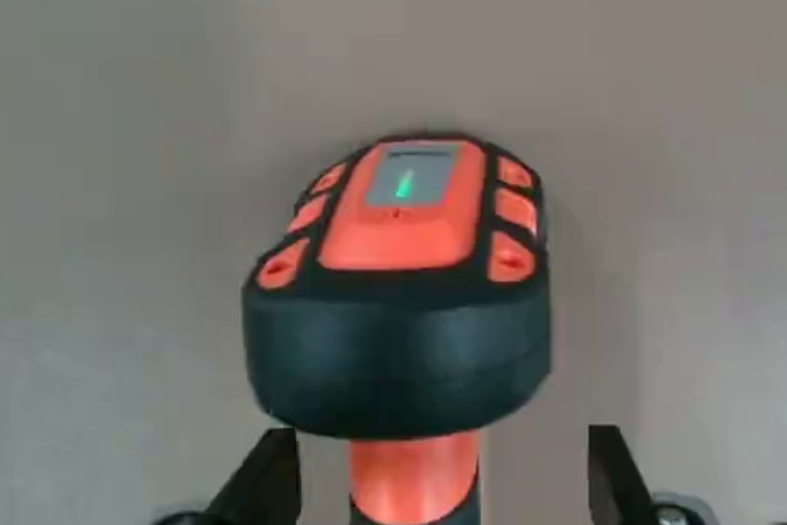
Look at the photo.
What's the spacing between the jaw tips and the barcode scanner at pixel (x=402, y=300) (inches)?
2.0 in

